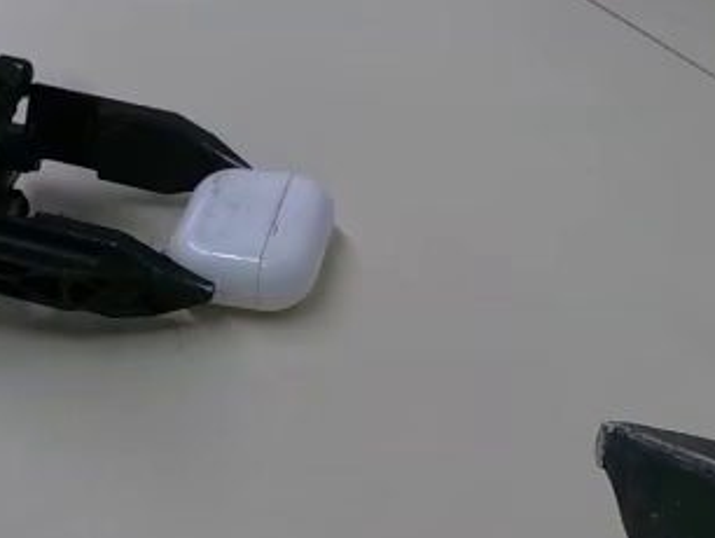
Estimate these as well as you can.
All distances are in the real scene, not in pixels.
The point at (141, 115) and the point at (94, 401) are 104 millimeters apart.
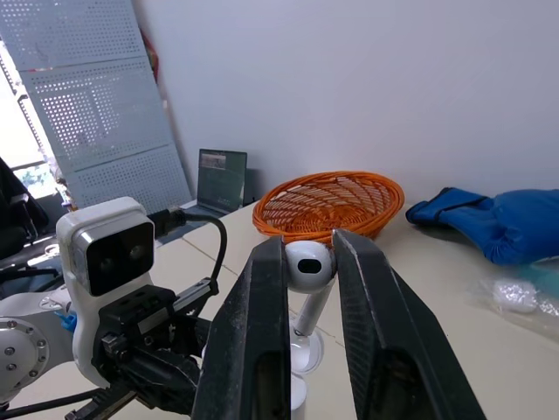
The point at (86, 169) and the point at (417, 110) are 1201 millimeters apart.
